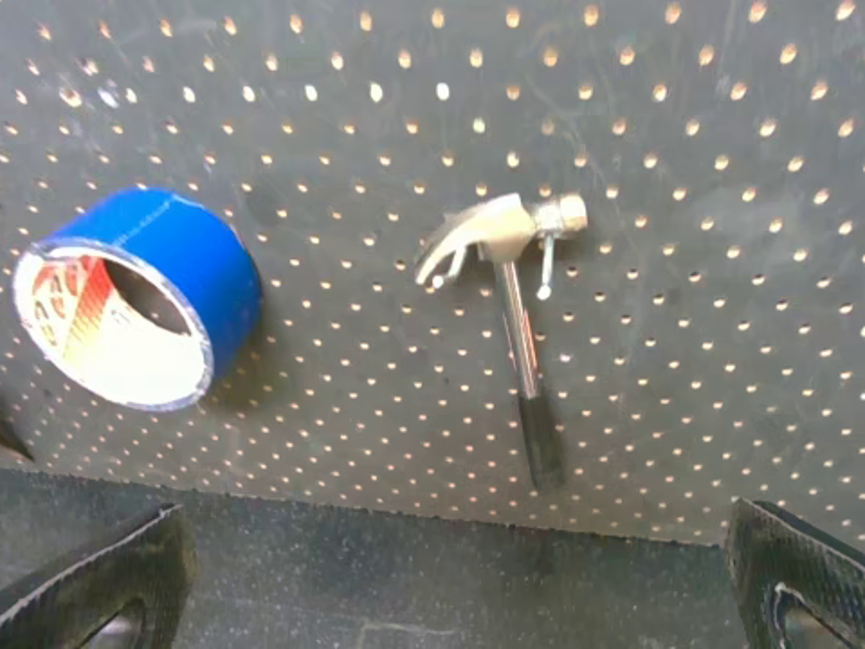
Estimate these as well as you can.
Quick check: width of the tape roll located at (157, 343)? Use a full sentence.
A grasp on the tape roll located at (157, 343) requires a jaw opening of about 4.0 inches.

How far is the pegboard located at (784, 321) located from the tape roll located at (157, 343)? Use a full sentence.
The pegboard located at (784, 321) and the tape roll located at (157, 343) are 11.9 inches apart.

